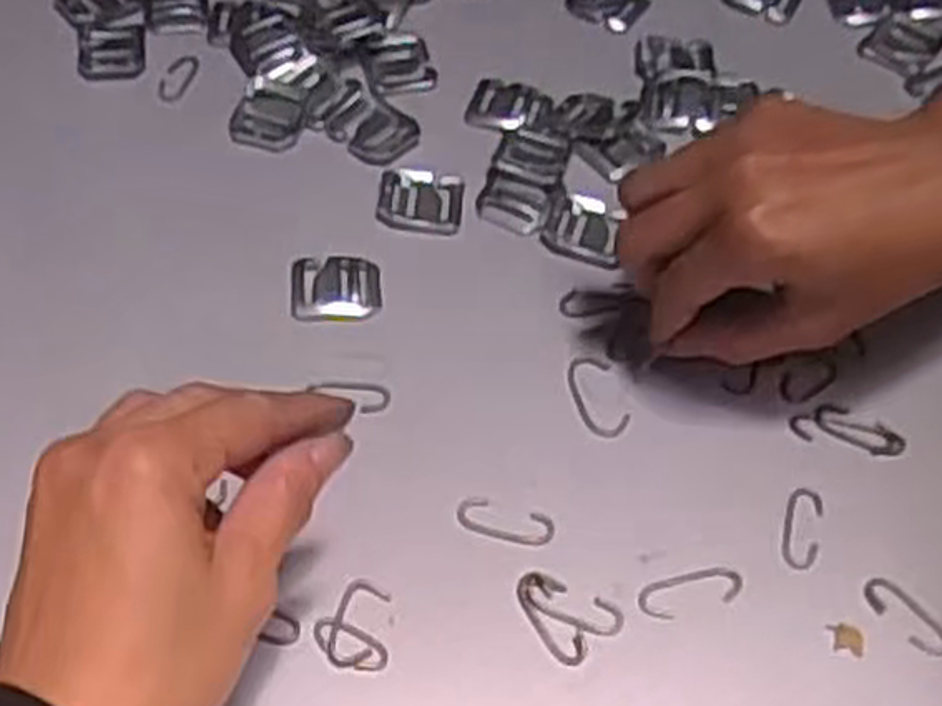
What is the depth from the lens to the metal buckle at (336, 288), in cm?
49.1
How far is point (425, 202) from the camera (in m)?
0.518
